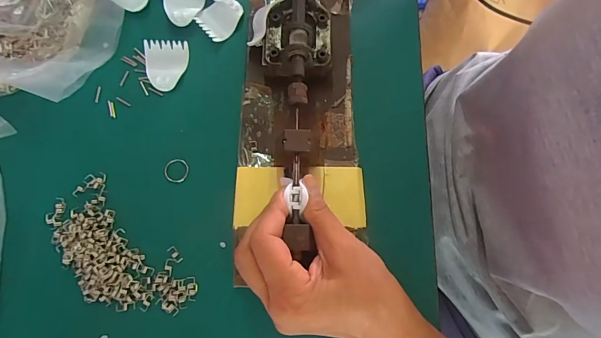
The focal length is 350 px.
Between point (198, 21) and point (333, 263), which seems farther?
point (198, 21)

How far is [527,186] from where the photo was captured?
0.239 metres

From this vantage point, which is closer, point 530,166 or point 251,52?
point 530,166

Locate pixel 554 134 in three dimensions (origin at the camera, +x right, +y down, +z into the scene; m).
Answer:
(0.154, -0.021, 0.211)

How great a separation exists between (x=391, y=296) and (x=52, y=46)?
1.198 ft

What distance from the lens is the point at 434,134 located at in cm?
39.6

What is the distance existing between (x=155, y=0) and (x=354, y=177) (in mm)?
258

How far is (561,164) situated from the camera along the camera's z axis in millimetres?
208

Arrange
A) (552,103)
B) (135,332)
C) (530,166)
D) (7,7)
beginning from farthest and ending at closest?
(7,7), (135,332), (530,166), (552,103)

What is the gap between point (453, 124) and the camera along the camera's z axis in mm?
361

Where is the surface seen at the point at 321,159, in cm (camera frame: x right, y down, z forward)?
(1.8, -0.8, 30.3)

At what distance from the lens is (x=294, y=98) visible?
0.871 ft

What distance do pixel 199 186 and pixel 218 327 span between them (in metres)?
0.116

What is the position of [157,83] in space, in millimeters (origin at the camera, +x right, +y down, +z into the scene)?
(-130, -78, 320)

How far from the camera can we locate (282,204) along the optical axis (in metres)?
0.245

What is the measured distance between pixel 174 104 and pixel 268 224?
0.161m

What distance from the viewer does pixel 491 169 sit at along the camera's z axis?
299 millimetres

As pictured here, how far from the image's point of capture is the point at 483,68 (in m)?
0.387

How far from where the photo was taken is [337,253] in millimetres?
229

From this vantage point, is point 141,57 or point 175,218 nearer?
point 175,218

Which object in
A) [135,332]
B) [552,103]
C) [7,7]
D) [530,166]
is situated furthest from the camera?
[7,7]

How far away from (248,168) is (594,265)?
23.8 centimetres

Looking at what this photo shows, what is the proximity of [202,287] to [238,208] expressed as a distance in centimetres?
6.9
